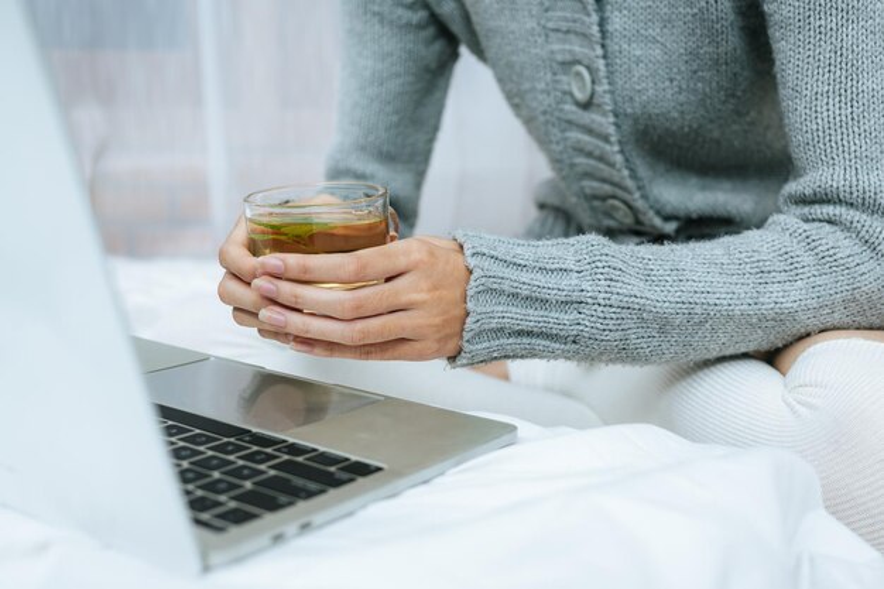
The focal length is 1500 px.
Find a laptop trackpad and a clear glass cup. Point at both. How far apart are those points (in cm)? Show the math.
Laptop trackpad: pixel (250, 394), depth ≈ 82.4 cm
Clear glass cup: pixel (319, 219), depth ≈ 85.8 cm
Gap in the image plane ≈ 10.4 cm
Depth gap = 85.8 - 82.4 = 3.4 cm
Total distance = √(gap in the image plane² + depth gap²) = √(10.4² + 3.4²) = 10.9 cm
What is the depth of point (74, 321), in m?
0.61
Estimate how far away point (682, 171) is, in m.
1.19
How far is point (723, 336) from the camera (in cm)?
96.3
